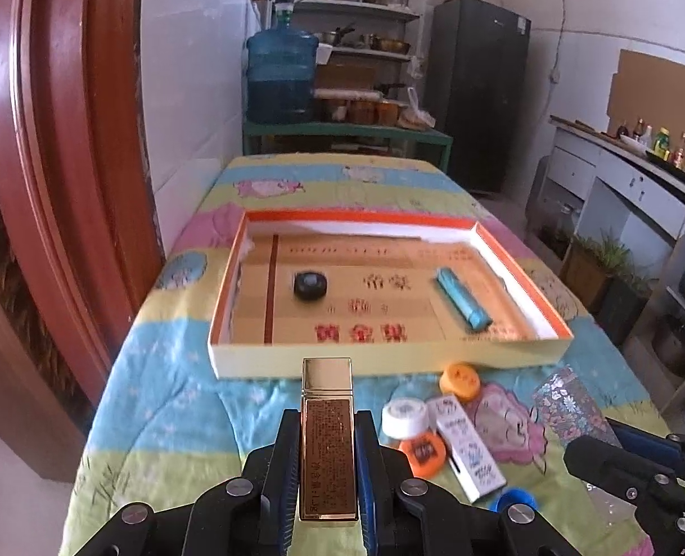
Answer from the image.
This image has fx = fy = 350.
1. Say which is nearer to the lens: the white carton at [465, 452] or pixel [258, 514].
Pixel [258, 514]
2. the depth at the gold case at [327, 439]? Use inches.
Roughly 4.1 inches
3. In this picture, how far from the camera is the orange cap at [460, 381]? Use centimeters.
Roughly 23.4 centimeters
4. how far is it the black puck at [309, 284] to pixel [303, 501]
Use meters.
Roughly 0.224 meters
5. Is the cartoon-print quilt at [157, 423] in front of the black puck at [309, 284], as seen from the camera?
Yes
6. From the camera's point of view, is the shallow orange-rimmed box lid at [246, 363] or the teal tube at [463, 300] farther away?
The teal tube
